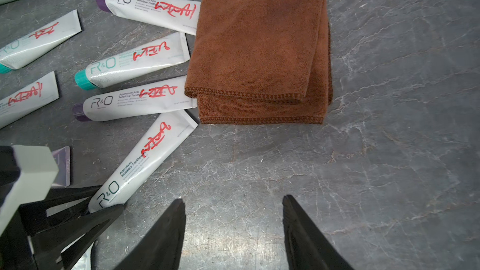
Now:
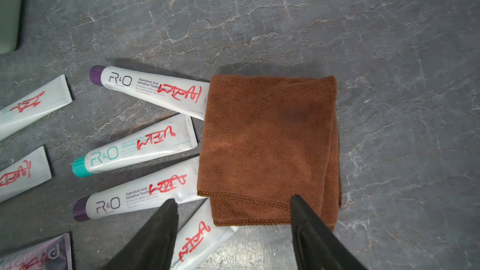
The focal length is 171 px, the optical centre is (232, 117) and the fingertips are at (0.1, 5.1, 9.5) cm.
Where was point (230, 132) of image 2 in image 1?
[219, 33]
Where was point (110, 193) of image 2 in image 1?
[106, 94]
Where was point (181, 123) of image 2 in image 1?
[176, 40]
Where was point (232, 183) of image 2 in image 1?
[219, 81]
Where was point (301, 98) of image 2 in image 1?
out of view
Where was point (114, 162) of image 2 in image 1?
[112, 74]
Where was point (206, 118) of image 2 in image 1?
[198, 26]
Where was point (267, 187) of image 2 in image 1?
[253, 81]
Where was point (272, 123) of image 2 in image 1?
[260, 20]
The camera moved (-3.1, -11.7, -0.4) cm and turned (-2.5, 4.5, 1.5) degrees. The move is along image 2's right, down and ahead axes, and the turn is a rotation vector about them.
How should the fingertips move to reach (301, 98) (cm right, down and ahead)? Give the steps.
Match in image 1: out of view, so can't triangulate
Estimated depth ~ 18.4 cm
Right of the camera = (x - centre x) * depth / focal length = (301 - 232) * 18.4 / 171 = 7.4 cm
Down from the camera = (y - centre y) * depth / focal length = (98 - 117) * 18.4 / 171 = -2.0 cm
From the fingertips = (right, down, depth) - fingertips = (7.4, -2.0, 18.4) - (0.1, 5.1, 9.5) = (7.3, -7.1, 8.9) cm
Is that point where the fingertips would close? no
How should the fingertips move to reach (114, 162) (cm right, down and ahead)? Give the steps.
Match in image 1: (112, 74)
Lens distortion: small
With the camera's turn undone = (112, 74) rotated by (2.5, -4.5, -1.5) degrees = (88, 67)
Parallax in y = 67 - 162 = -95 px
Pixels from centre = 67 - 117 = -50 px
Depth = (focal length * move down - pixels from centre * move ahead) / parallax = (171 * (-11.7) - (-50) * (-0.4)) / (-95) = (-2000.7 - 20) / (-95) = -2020.7 / (-95) = 21.3 cm
Right of the camera ~ -14.8 cm
Down from the camera ~ 5.3 cm
From the fingertips = (right, down, depth) - fingertips = (-14.8, 5.3, 21.3) - (0.1, 5.1, 9.5) = (-14.9, 0.2, 11.8) cm
Is that point where the fingertips would close? no
